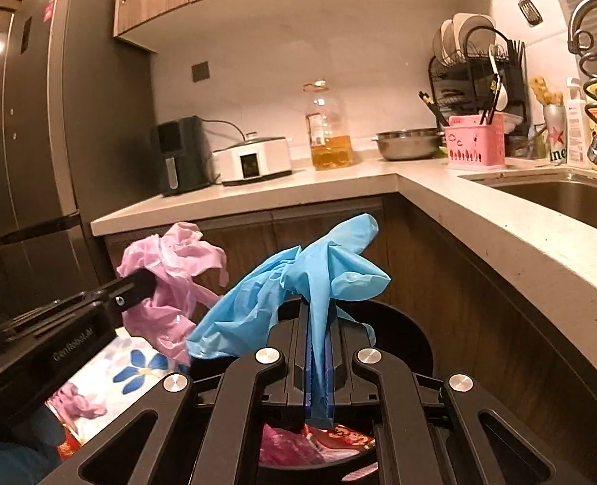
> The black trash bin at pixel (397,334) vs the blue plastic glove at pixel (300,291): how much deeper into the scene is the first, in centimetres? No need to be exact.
17 centimetres
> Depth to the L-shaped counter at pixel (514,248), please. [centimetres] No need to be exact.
20 centimetres
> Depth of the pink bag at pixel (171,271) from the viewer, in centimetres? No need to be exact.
18 centimetres
